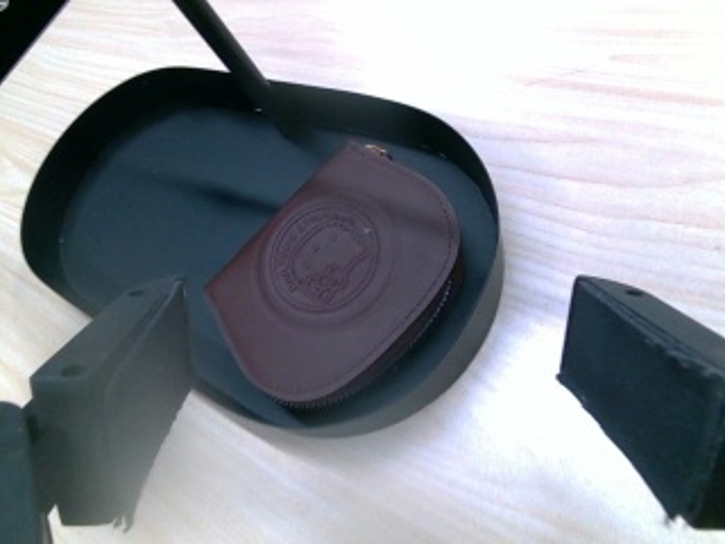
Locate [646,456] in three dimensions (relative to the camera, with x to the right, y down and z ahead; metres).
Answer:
(0.043, 0.028, 0.077)

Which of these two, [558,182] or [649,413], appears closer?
[649,413]

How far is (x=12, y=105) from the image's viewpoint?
41.7 centimetres

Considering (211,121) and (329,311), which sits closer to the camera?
(329,311)

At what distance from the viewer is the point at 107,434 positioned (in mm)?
65

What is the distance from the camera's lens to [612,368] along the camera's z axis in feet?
0.276

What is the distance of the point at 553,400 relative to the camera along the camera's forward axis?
0.181 metres

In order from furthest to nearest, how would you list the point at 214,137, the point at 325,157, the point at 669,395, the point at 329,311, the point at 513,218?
1. the point at 214,137
2. the point at 325,157
3. the point at 513,218
4. the point at 329,311
5. the point at 669,395

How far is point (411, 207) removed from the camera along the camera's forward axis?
0.201 metres

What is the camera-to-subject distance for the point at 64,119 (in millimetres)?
377

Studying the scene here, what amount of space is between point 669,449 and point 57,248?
1.104ft

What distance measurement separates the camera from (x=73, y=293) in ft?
0.924

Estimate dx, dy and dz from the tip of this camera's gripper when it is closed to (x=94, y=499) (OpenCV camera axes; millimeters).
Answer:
(-39, 25, -47)

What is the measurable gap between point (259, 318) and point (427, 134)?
0.113m

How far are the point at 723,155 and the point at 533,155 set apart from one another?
0.227ft

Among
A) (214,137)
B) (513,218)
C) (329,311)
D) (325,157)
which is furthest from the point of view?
(214,137)

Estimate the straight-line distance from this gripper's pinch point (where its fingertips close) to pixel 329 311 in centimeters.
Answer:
8.2

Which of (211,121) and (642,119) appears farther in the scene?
(211,121)

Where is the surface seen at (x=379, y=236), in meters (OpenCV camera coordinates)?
(0.007, -0.014, 0.200)

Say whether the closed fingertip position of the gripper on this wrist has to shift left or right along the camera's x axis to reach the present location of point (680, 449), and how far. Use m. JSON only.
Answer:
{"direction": "right", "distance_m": 0.042}

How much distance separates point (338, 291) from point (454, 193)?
7.3cm

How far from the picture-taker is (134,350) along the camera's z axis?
0.239ft

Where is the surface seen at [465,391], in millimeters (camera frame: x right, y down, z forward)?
(39, 46, 192)

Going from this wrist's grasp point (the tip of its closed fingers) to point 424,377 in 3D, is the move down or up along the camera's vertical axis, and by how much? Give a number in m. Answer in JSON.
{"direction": "down", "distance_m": 0.035}

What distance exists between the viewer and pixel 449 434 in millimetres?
187

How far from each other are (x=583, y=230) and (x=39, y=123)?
0.412m

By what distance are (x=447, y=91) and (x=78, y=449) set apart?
0.792ft
